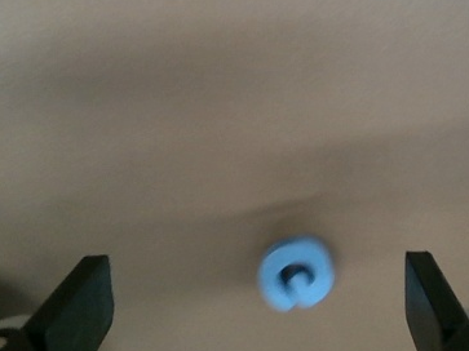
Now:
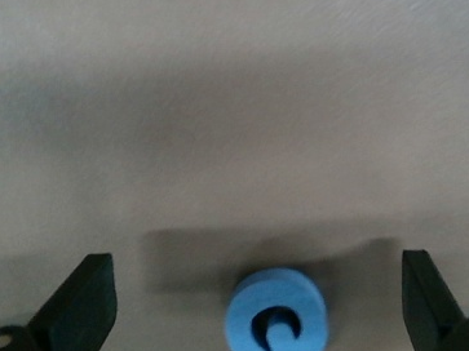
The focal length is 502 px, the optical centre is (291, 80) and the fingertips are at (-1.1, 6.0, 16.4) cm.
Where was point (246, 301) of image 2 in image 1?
[273, 261]
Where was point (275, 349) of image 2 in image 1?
[295, 292]
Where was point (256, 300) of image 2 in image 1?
[280, 260]
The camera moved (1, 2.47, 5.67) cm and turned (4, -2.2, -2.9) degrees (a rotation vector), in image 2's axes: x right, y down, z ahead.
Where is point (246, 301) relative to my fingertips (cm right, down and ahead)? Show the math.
Same point in image 1: (273, 261)
Lens distortion: small
With the camera's turn undone = (273, 261) rotated by (-4, 2.2, 2.9) degrees = (282, 301)
Disparity in x = 282 - 246 = 36 px
Pixels from centre = 282 - 291 = -9 px
Depth = (focal length × move right - pixels from centre × move ahead) / disparity = (502 × 1 - (-9) × 5.67) / 36 = (502 - (-51.03)) / 36 = 553.03 / 36 = 15.4 cm
Right of the camera = (x - centre x) × depth / focal length = (246 - 291) × 15.4 / 502 = -1.4 cm
Down from the camera = (y - centre y) × depth / focal length = (301 - 80) × 15.4 / 502 = 6.8 cm
From the fingertips = (right, down, depth) - fingertips = (-1.4, 6.8, 15.4) - (-1.1, 6.0, 16.4) = (-0.3, 0.8, -1.0) cm
Would closing now pinch that exact spot? yes
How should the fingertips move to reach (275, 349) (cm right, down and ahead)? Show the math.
Same point in image 1: (295, 292)
Lens distortion: small
With the camera's turn undone = (295, 292) rotated by (-4, 2.2, 2.9) degrees = (303, 335)
Disparity in x = 303 - 275 = 28 px
Pixels from centre = 303 - 291 = 12 px
Depth = (focal length × move right - pixels from centre × move ahead) / disparity = (502 × 1 - 12 × 5.67) / 28 = (502 - 68.04) / 28 = 433.96 / 28 = 15.5 cm
Right of the camera = (x - centre x) × depth / focal length = (275 - 291) × 15.5 / 502 = -0.5 cm
Down from the camera = (y - centre y) × depth / focal length = (349 - 80) × 15.5 / 502 = 8.3 cm
From the fingertips = (right, down, depth) - fingertips = (-0.5, 8.3, 15.5) - (-1.1, 6.0, 16.4) = (0.6, 2.3, -0.9) cm
Would closing now pinch that exact spot? no
